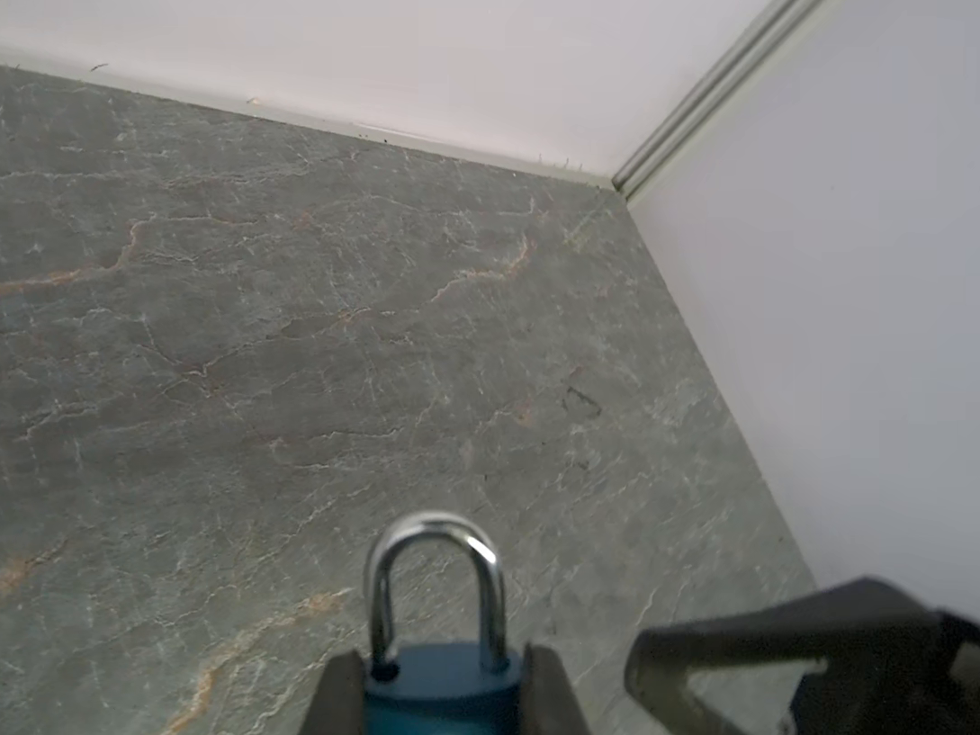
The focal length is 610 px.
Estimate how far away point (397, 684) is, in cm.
8.6
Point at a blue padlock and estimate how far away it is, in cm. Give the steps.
Location: (439, 690)
Opposite edges: (366, 673), (520, 674)
Size in pixels = sqrt((520 - 366)^2 + (674 - 673)^2) = 154 px
Real size: about 2.2 cm
Distance from the camera = focal length * real size / size in pixels = 610 * 2.2 / 154 = 8.7 cm
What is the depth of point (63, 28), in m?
0.484
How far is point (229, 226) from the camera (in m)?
0.488
